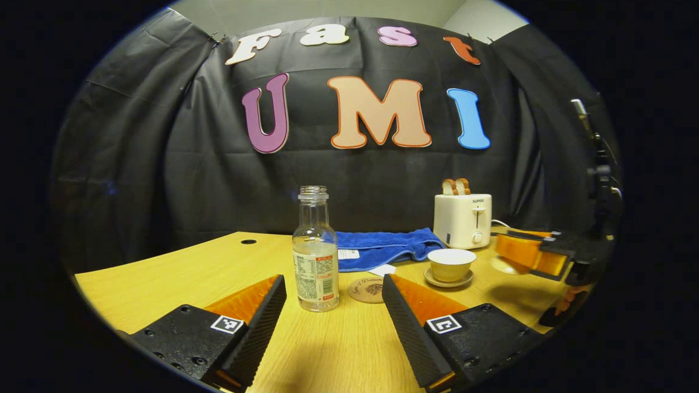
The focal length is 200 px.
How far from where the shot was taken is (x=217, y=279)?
30.8cm

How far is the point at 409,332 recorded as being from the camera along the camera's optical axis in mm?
74

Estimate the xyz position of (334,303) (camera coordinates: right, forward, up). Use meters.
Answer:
(-0.019, 0.247, -0.180)

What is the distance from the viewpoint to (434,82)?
598 mm

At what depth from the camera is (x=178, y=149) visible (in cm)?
58.4

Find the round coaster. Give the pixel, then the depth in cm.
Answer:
[366,289], 30.7 cm

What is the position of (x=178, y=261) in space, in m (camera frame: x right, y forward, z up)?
(-0.453, 0.338, -0.204)

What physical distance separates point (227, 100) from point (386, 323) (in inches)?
40.24

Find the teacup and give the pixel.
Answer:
(451, 263)

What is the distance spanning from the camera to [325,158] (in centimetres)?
62.6

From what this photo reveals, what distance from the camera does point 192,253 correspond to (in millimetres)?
422

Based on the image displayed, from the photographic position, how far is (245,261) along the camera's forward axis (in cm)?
43.6

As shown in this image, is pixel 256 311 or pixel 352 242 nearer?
pixel 256 311

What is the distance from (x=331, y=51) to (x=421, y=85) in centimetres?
40.1

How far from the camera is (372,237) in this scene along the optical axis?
55.4cm

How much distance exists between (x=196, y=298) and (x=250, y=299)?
0.26m

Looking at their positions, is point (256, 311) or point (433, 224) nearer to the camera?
point (256, 311)

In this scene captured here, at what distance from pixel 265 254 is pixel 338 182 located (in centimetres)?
35.1

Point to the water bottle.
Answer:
(315, 251)
